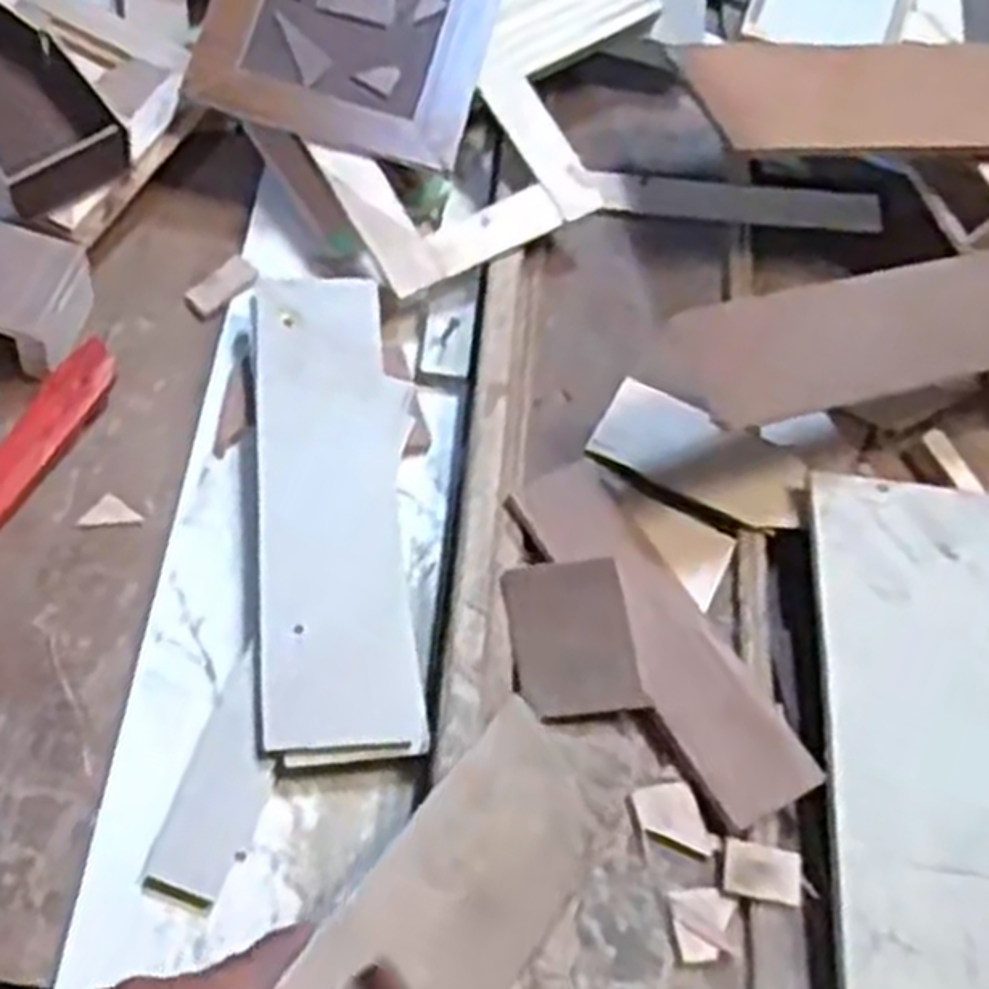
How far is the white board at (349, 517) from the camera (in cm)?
62.8
